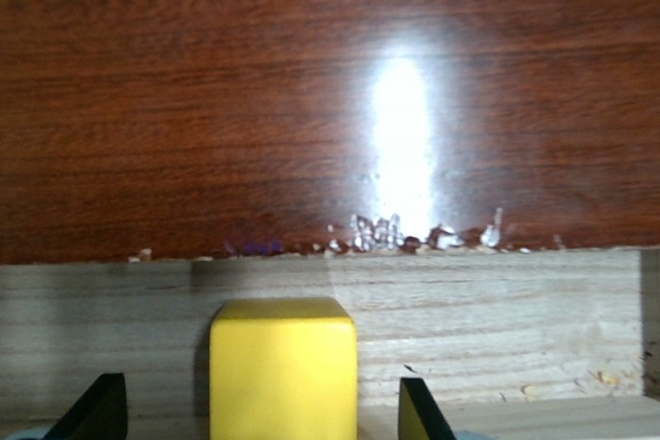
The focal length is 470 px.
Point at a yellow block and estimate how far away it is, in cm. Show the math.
Pixel: (283, 355)
Endpoints: (210, 382), (356, 382)
Size in the image = 356 − 210 = 146 px
Actual size ≈ 5.0 cm
Distance = focal length × actual size / size in the image = 470 × 5.0 / 146 = 16.1 cm
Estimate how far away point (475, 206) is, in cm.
12.7
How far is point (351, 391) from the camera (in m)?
0.16
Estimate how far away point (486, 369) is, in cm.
21.5
